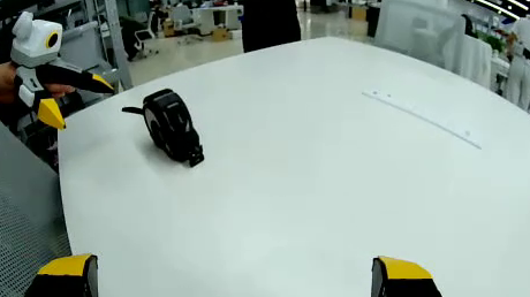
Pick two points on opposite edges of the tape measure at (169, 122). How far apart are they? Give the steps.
Real size ≈ 11.8 cm
Endpoints: (145, 97), (203, 157)
Apparent size = √((203 − 145)² + (157 − 97)²) = 83 px
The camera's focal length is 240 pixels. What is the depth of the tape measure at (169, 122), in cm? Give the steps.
Depth = focal length × real size ÷ apparent size = 240 × 11.8 ÷ 83 = 34.1 cm
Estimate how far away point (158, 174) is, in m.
0.314
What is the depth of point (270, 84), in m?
0.540
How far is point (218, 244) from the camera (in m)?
0.210
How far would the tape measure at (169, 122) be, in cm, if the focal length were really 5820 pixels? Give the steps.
Depth = focal length × real size ÷ apparent size = 5820 × 11.8 ÷ 83 = 827.4 cm
